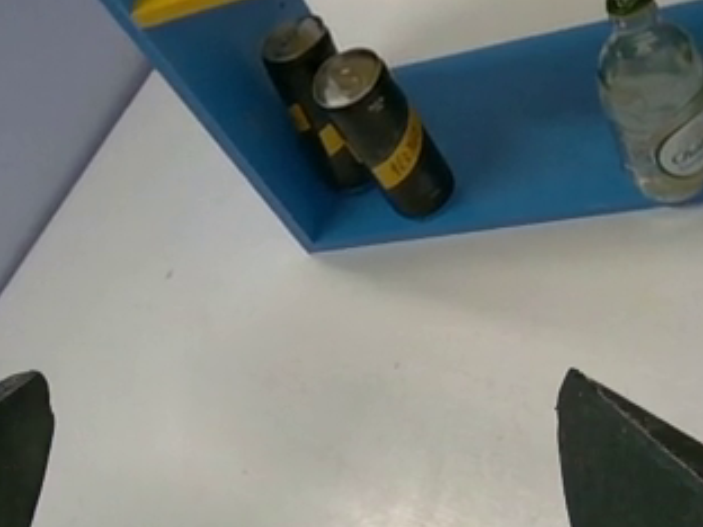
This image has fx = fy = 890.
sensor-to-pixel (5, 309) distance: 925 mm.
point-to-point distance pixel (368, 314)–pixel (5, 309): 438 mm.
camera depth of pixel (12, 323): 906 mm.
spatial distance pixel (70, 75) to pixel (244, 323): 421 mm.
lens-to-pixel (239, 109) distance: 678 mm.
lens-to-pixel (595, 149) distance: 686 mm.
